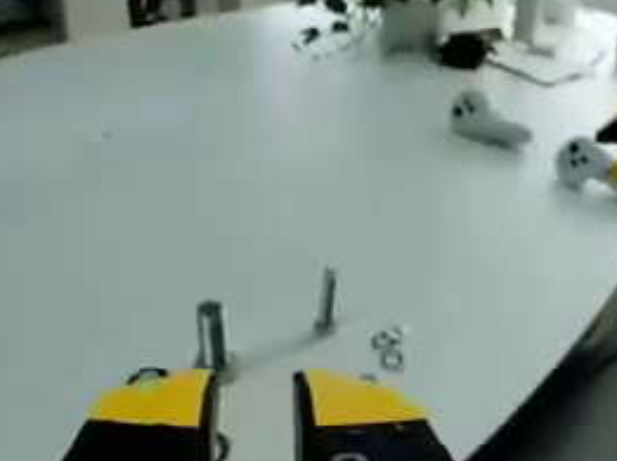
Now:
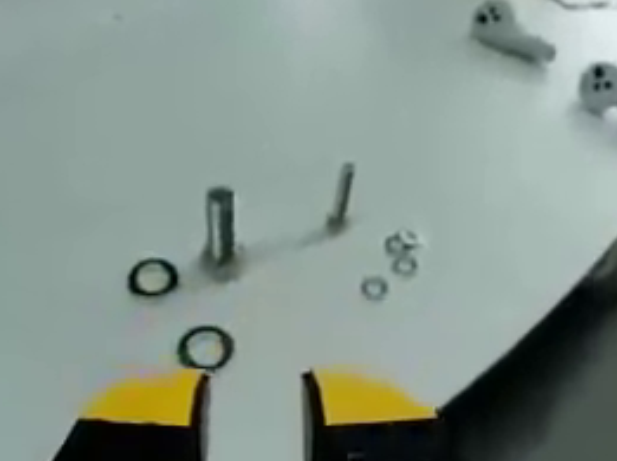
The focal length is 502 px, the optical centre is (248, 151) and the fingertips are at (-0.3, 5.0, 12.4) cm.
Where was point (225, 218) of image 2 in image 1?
[215, 330]
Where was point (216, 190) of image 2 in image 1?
[205, 304]
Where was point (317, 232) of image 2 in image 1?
[306, 337]
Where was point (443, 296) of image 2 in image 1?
[433, 384]
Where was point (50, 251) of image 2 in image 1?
[51, 360]
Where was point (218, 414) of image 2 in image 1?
out of view
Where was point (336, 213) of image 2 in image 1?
[323, 318]
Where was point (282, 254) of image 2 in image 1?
[272, 358]
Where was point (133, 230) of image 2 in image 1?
[130, 340]
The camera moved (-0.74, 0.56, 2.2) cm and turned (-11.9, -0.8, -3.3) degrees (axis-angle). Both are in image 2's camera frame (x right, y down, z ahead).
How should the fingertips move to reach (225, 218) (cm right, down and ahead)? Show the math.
Match in image 1: (215, 330)
Lens distortion: small
Without the rotation = (215, 330) rotated by (11.9, 0.8, 3.3) degrees = (217, 217)
Disparity in x = 217 - 225 = -8 px, too small to triangulate
Depth ≈ 31.1 cm
Right of the camera = (x - centre x) · depth / focal length = (225 - 248) · 31.1 / 502 = -1.4 cm
Down from the camera = (y - centre y) · depth / focal length = (218 - 151) · 31.1 / 502 = 4.2 cm
From the fingertips = (right, down, depth) - fingertips = (-1.4, 4.2, 31.1) - (-0.3, 5.0, 12.4) = (-1.1, -0.8, 18.7) cm
Would closing now pinch that exact spot? no
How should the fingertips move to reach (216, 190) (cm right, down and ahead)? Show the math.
Match in image 1: (205, 304)
Lens distortion: small
Without the rotation = (205, 304) rotated by (11.9, 0.8, 3.3) degrees = (208, 193)
Disparity in x = 208 - 216 = -8 px, too small to triangulate
Depth ≈ 30.9 cm
Right of the camera = (x - centre x) · depth / focal length = (216 - 248) · 30.9 / 502 = -2.0 cm
Down from the camera = (y - centre y) · depth / focal length = (190 - 151) · 30.9 / 502 = 2.4 cm
From the fingertips = (right, down, depth) - fingertips = (-2.0, 2.4, 30.9) - (-0.3, 5.0, 12.4) = (-1.7, -2.6, 18.5) cm
Would closing now pinch that exact spot? no
